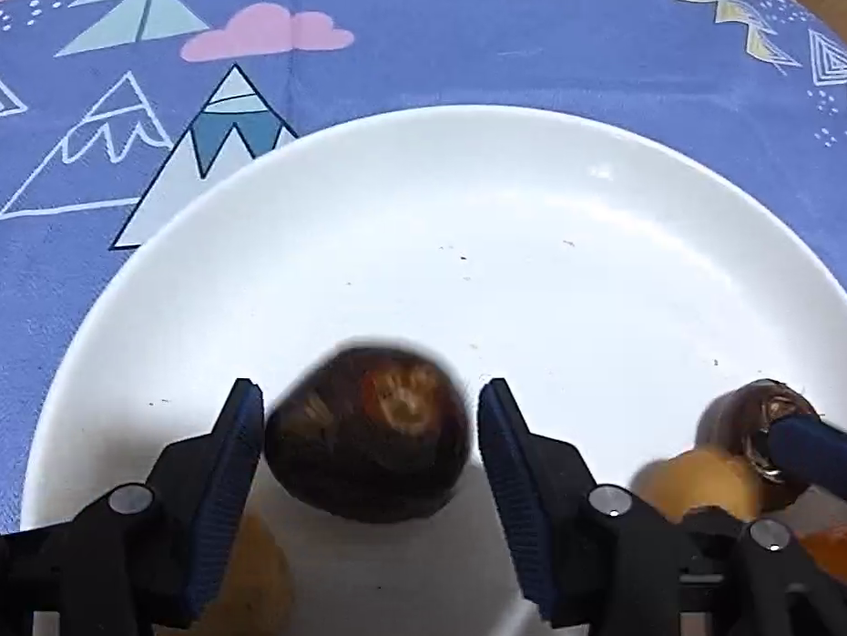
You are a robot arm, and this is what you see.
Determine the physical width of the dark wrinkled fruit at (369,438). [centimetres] 4.5 cm
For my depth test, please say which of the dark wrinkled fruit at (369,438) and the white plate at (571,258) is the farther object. the white plate
